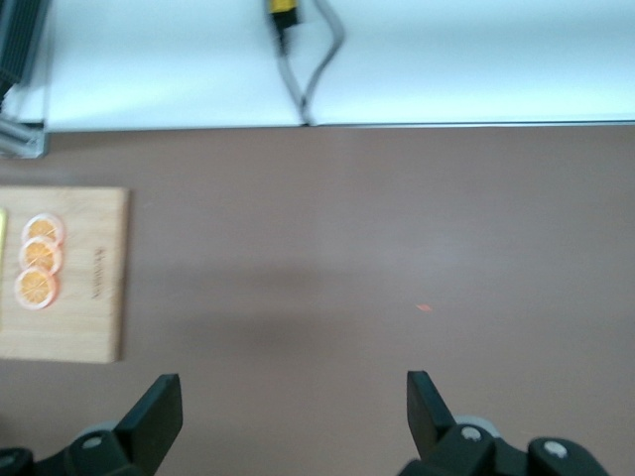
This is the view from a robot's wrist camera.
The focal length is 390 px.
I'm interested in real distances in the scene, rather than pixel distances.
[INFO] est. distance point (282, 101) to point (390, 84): 0.151m
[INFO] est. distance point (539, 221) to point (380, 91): 0.270m
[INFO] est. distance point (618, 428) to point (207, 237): 0.567m
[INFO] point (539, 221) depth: 0.489m
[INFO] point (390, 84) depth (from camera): 0.523m
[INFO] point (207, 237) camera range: 0.528m
